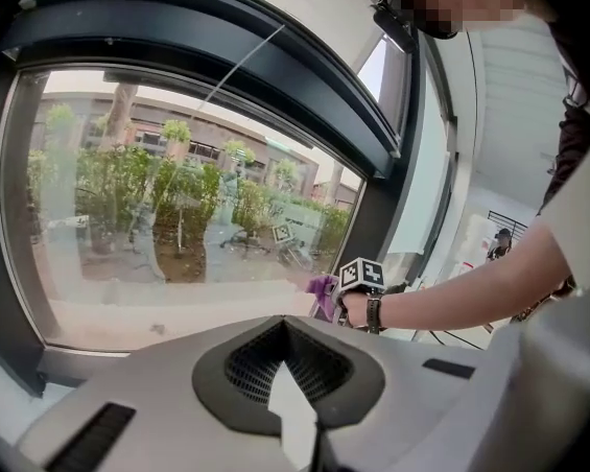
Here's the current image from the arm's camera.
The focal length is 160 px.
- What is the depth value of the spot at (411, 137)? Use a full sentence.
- Looking through the camera, the spot at (411, 137) is about 362 millimeters away.
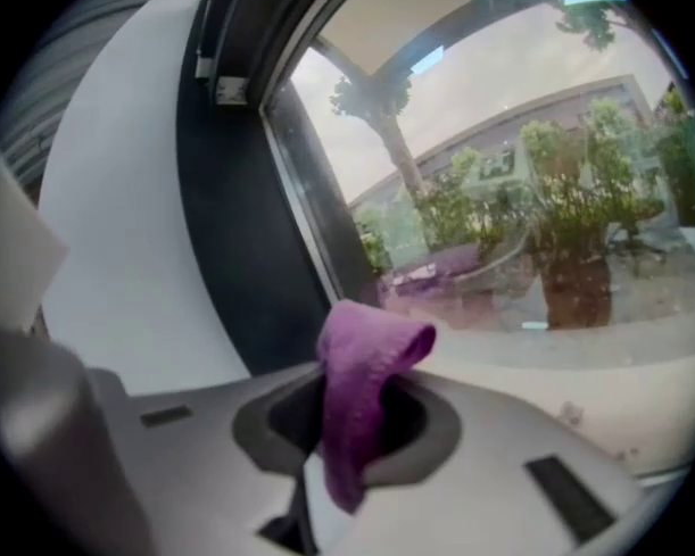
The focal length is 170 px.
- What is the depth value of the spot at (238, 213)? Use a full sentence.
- Looking through the camera, the spot at (238, 213) is about 150 millimeters away.
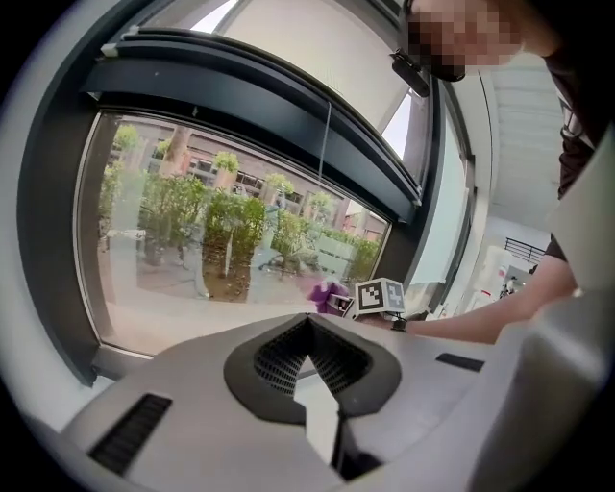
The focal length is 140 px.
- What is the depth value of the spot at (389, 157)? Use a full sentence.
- Looking through the camera, the spot at (389, 157) is about 274 millimeters away.
